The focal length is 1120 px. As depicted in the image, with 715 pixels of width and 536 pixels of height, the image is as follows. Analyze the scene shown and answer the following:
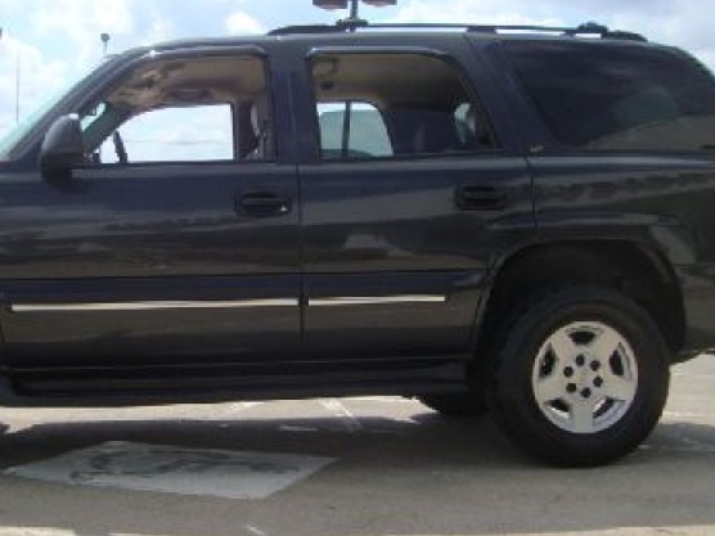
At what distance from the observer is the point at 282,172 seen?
16.9ft

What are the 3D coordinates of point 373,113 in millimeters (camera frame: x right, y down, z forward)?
(75, -753, 5509)

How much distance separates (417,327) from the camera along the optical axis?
17.4 feet

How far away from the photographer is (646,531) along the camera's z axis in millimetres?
4492

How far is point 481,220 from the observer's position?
5.30 metres

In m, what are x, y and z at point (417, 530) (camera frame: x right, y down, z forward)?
(0.23, 1.02, 4.42)

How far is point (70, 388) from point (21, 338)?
0.32 meters

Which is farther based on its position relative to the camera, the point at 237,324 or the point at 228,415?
the point at 228,415

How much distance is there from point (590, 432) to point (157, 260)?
2.21 metres

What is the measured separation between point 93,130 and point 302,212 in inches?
41.8

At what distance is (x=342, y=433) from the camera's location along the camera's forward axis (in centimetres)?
639

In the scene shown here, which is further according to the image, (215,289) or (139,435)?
(139,435)

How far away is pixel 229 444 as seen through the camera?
5.99 metres

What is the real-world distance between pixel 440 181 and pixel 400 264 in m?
0.43

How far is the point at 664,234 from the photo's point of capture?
5.52m

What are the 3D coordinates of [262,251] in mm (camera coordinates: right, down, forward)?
(-430, -76, 5077)

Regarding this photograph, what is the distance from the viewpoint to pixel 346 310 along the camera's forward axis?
203 inches

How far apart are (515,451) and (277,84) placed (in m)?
2.27

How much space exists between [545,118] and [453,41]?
0.60 metres

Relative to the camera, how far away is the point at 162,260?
4993 mm

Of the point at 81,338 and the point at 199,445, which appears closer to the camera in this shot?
the point at 81,338
